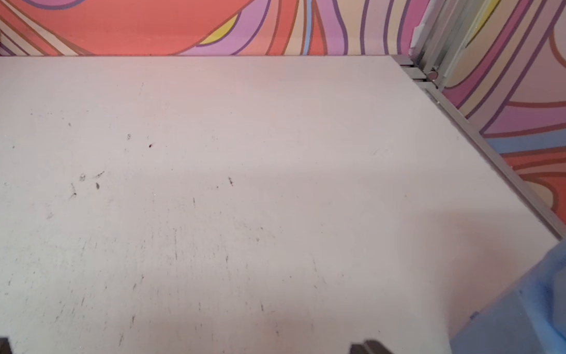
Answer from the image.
1. From the camera, how far is the spot at (219, 205)?
Its depth is about 24.4 centimeters.
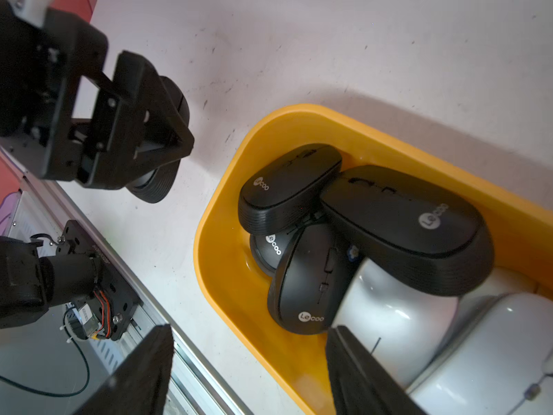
2. From the camera, how far is the spot at (36, 345)?
Its depth is about 37.1 centimeters.
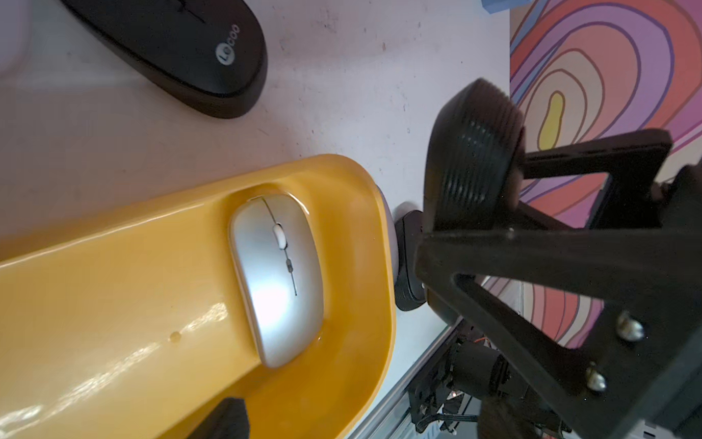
3. From the camera, how far is the spot at (228, 238)?
Its depth is about 20.0 centimeters.
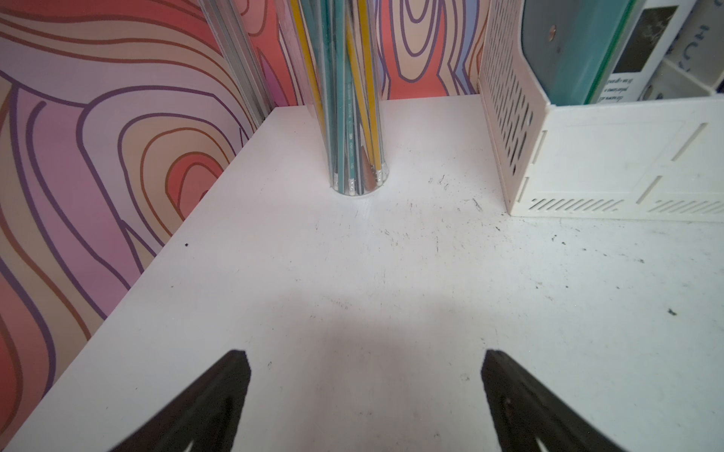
4. From the camera, how far is the spot at (293, 390)?
Its depth is about 15.9 centimeters.
